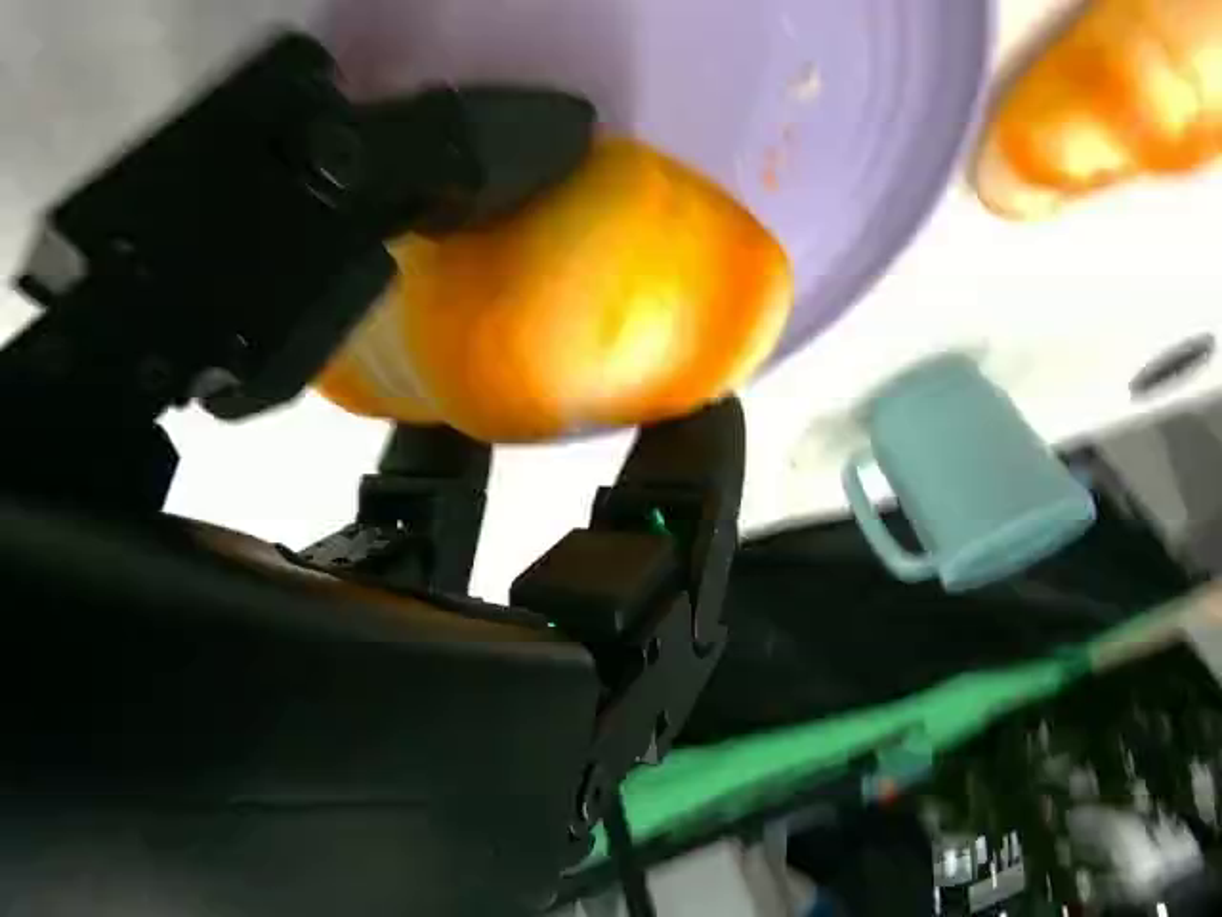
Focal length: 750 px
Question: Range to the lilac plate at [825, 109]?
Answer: 21.2 cm

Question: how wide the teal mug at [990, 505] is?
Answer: 9.2 cm

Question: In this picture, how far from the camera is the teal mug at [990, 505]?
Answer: 33.4 cm

